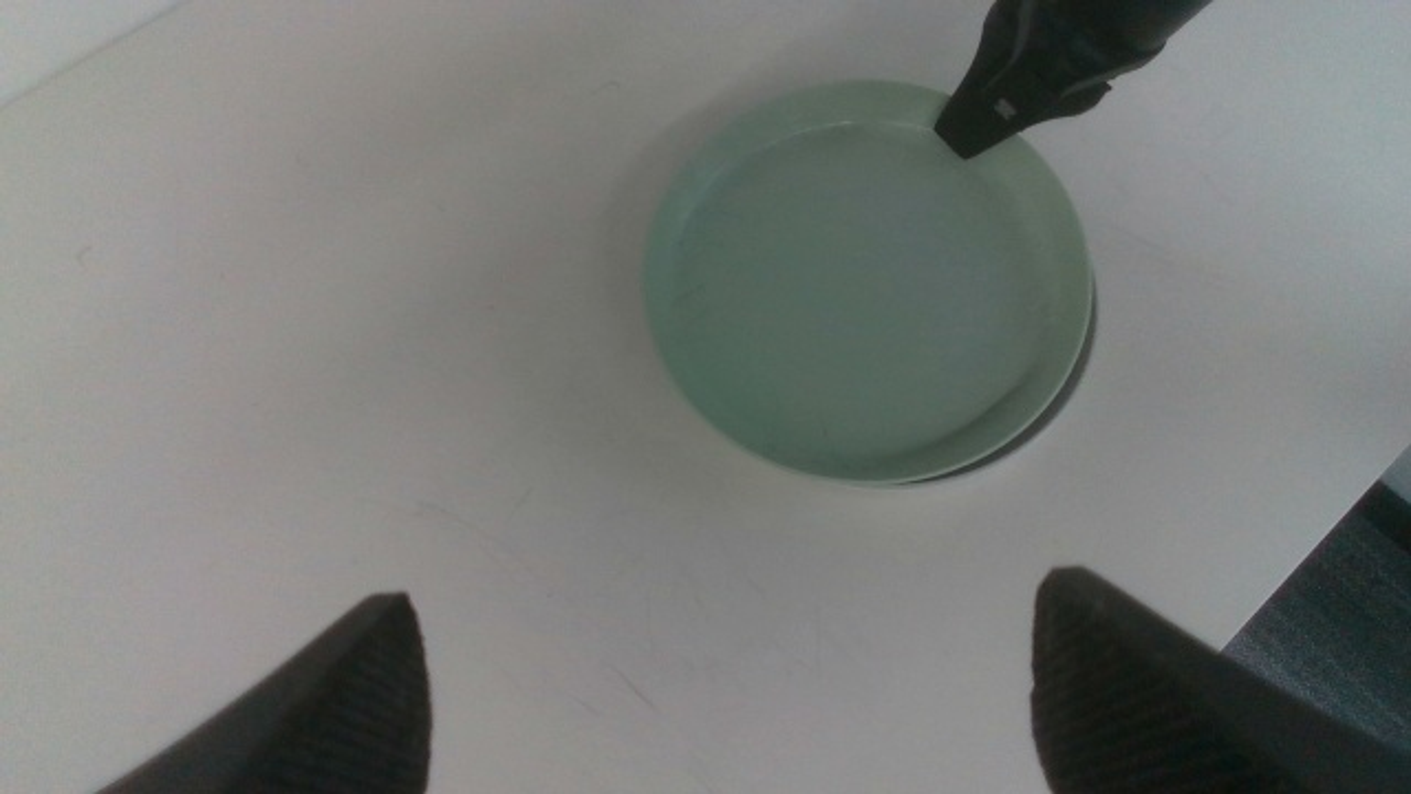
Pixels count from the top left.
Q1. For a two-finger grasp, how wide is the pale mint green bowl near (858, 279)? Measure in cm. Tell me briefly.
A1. The physical width of the pale mint green bowl near (858, 279) comes out to 19.5cm.

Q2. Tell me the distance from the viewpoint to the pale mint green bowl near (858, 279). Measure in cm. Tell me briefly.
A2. In this image, the depth of the pale mint green bowl near (858, 279) is roughly 45.8cm.

